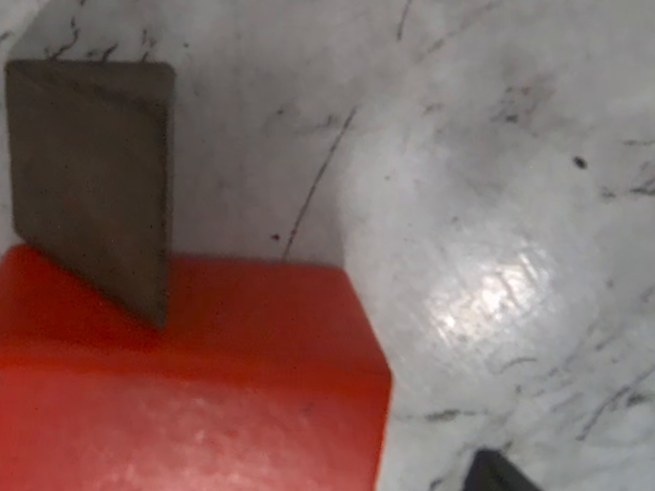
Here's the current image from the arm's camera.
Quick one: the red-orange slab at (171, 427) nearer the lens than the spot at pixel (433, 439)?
Yes
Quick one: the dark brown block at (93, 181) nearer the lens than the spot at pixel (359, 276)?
Yes
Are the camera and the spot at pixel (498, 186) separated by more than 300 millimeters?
No
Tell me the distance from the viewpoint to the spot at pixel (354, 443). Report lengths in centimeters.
About 9.8 centimeters
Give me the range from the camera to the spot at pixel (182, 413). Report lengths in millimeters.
About 92 millimeters
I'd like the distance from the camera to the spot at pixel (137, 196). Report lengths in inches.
About 3.2 inches
